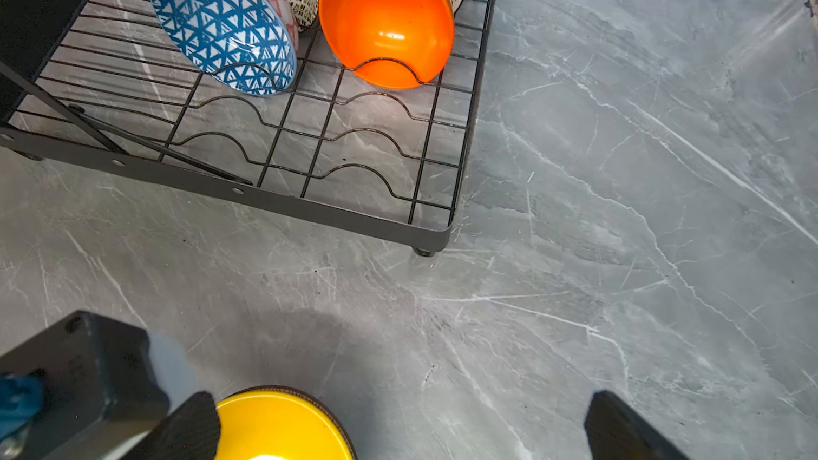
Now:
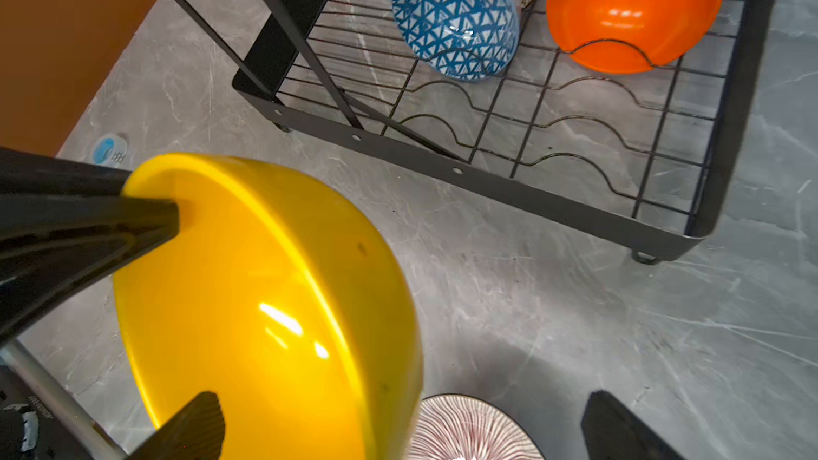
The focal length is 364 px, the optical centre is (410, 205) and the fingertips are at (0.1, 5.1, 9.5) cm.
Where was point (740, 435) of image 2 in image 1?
[500, 386]
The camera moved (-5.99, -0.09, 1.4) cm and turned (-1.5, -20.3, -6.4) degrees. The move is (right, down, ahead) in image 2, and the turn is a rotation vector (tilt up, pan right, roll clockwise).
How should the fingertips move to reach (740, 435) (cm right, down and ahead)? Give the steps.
Same point in image 1: (500, 386)
Lens distortion: small
Without the rotation = (500, 386) rotated by (1.5, 20.3, 6.4) degrees = (629, 420)
Disparity in x = 629 − 740 = -111 px
Pixels from centre = 629 − 410 = 219 px
Depth = (focal length × move right − pixels from centre × move ahead) ÷ disparity = (364 × (-5.99) − 219 × 1.4) ÷ (-111) = (-2180.36 − 306.6) ÷ (-111) = -2486.96 ÷ (-111) = 22.4 cm
Right of the camera ≈ 20.4 cm
Down from the camera ≈ 13.3 cm
From the fingertips = (right, down, depth) − fingertips = (20.4, 13.3, 22.4) − (0.1, 5.1, 9.5) = (20.3, 8.2, 12.9) cm
If I closed now, would that point be between the fingertips? no
